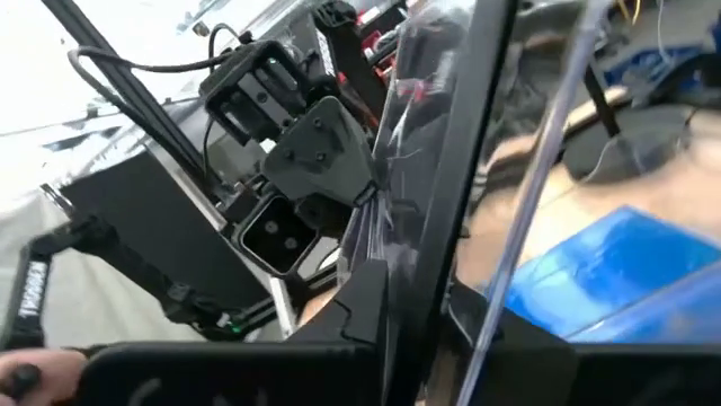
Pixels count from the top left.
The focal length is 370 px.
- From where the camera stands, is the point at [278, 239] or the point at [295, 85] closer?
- The point at [295, 85] is closest.
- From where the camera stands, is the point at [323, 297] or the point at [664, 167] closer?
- The point at [664, 167] is closest.
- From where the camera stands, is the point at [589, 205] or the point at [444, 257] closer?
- The point at [444, 257] is closest.
